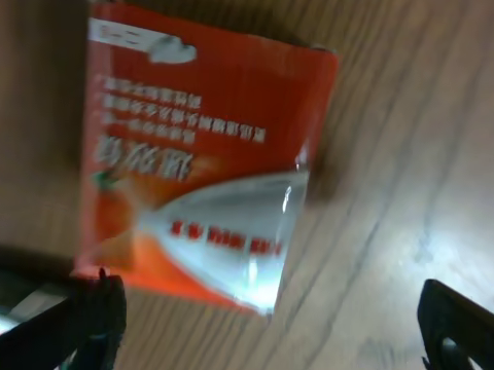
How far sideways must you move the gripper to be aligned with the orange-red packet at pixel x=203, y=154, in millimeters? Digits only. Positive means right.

-19

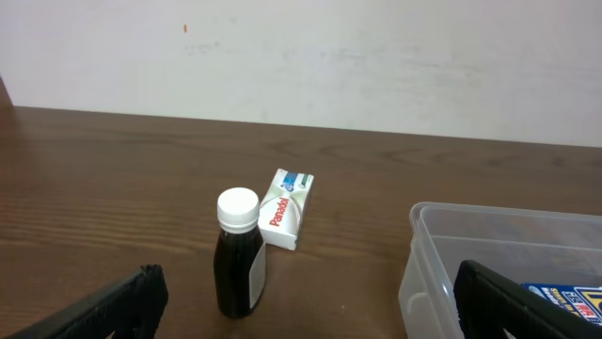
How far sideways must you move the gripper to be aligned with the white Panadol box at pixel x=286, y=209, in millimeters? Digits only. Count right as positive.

-19

